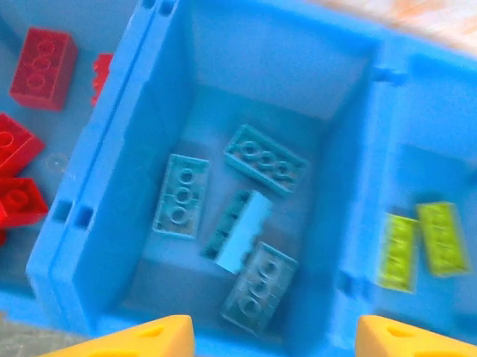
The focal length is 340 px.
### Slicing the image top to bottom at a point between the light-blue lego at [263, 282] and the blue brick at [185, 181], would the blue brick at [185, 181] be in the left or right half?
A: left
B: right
A: left

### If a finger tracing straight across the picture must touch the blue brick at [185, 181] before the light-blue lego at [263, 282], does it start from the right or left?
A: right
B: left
B: left

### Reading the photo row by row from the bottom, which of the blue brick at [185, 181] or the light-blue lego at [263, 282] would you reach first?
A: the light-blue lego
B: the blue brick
A: the light-blue lego

